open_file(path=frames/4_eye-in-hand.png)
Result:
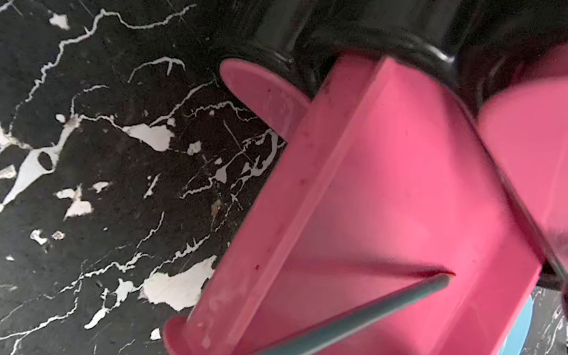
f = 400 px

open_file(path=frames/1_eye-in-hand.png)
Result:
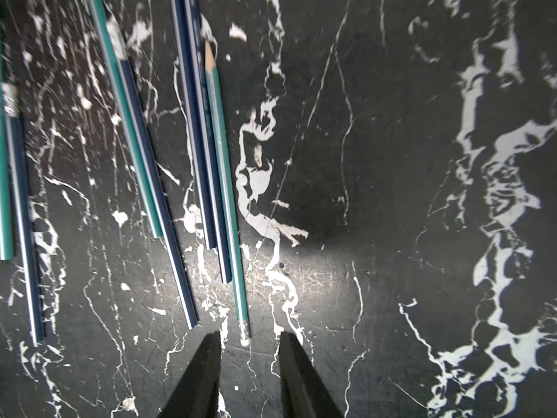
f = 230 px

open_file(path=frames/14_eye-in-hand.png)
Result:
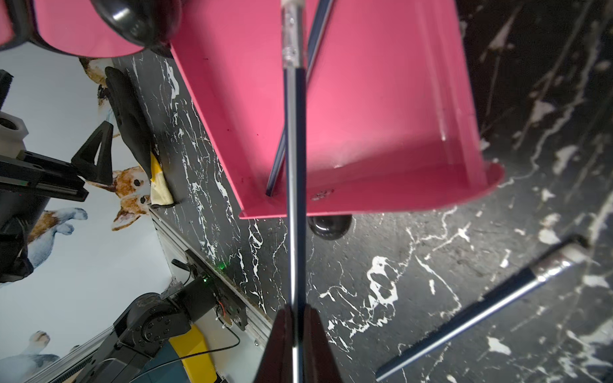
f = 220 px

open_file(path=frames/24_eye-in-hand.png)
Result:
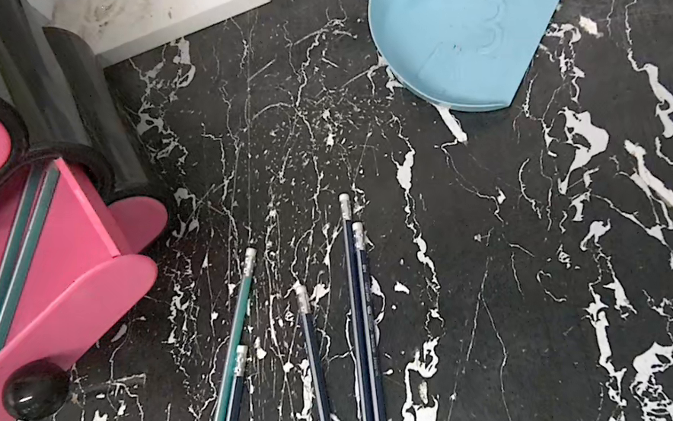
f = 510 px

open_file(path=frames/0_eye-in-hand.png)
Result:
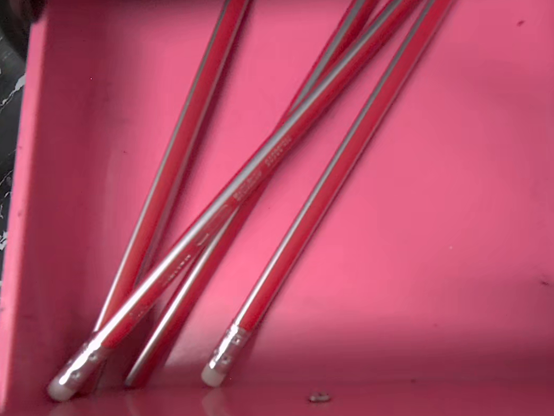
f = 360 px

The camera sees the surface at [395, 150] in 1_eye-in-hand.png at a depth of 14.0 cm.
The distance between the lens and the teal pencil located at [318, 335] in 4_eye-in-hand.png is 12.5 cm.
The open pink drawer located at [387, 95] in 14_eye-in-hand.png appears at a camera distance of 12.4 cm.
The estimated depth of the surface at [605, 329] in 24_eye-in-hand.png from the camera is 27.2 cm.
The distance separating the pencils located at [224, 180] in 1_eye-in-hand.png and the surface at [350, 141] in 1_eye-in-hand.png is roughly 7.7 cm.
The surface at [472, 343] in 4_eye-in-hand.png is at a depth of 22.9 cm.
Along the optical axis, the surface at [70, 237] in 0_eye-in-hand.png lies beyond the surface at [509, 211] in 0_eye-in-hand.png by 2.5 cm.
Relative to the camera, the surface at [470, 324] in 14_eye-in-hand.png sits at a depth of 13.8 cm.
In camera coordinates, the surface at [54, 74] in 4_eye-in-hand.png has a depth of 14.9 cm.
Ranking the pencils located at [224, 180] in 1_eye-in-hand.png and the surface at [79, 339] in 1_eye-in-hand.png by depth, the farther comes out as the surface at [79, 339] in 1_eye-in-hand.png.
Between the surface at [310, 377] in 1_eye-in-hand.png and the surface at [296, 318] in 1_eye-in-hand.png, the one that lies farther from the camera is the surface at [296, 318] in 1_eye-in-hand.png.
